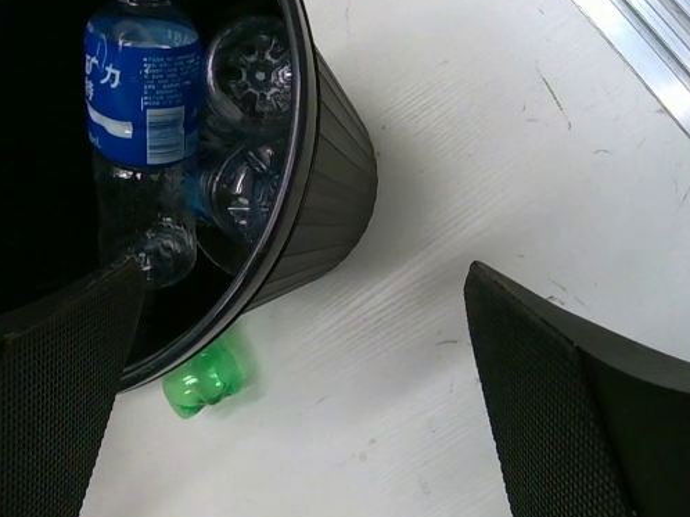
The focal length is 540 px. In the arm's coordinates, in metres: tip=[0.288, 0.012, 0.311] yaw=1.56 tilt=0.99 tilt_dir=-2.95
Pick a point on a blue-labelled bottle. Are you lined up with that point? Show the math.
Blue-labelled bottle: at (144, 81)
Going straight down, the gripper lands at: (425, 261)
Gap right in the image ≈ -0.119 m
Gap up in the image ≈ 0.094 m
Image right, in the arm's axes = (cos(yaw), sin(yaw)) = (cos(1.56), sin(1.56)) = (0.011, 1.000)
Image up, in the arm's axes = (-sin(yaw), cos(yaw)) = (-1.000, 0.011)
Move = gap right × image right + gap up × image up = -0.119 × (0.011, 1.000) + 0.094 × (-1.000, 0.011) = (-0.095, -0.118) m
Target = tip + move = (0.288, 0.012) + (-0.095, -0.118) = (0.193, -0.106) m
Length of the move = √((-0.095)² + (-0.118)²) = 0.151 m
Lined up (within 0.02 m)? 0.151 ≥ 0.02, so no
